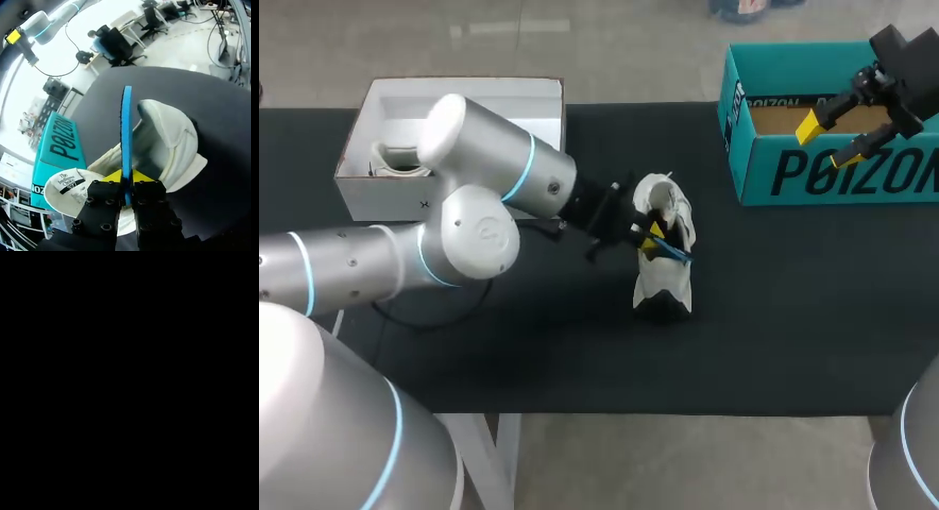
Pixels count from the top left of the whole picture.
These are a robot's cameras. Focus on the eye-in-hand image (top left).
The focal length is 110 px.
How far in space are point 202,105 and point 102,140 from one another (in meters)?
0.28

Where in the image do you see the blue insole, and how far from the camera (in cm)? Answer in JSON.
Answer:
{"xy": [126, 131], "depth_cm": 9.5}

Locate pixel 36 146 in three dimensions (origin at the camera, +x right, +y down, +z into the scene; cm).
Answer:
(-265.3, 60.5, 246.9)

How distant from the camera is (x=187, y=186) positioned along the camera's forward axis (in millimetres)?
128

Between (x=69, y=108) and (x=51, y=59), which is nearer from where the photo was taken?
(x=51, y=59)

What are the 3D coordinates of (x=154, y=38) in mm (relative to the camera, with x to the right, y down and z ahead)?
(767, -2433, 2288)

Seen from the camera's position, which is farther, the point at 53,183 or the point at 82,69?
the point at 82,69

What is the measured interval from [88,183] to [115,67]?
1.991ft

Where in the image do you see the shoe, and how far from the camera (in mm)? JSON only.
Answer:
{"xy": [169, 141], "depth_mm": 101}

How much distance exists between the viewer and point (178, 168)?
10.3 cm

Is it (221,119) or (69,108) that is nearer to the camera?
(221,119)

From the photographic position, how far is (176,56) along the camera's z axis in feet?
4.62

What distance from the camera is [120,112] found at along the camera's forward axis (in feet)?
1.09

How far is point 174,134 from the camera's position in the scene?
0.10m

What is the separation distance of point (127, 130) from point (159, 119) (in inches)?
1.36

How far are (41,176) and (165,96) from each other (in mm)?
383

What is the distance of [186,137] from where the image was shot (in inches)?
4.15

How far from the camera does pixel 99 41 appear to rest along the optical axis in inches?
56.27

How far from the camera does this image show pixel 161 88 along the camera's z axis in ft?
0.83
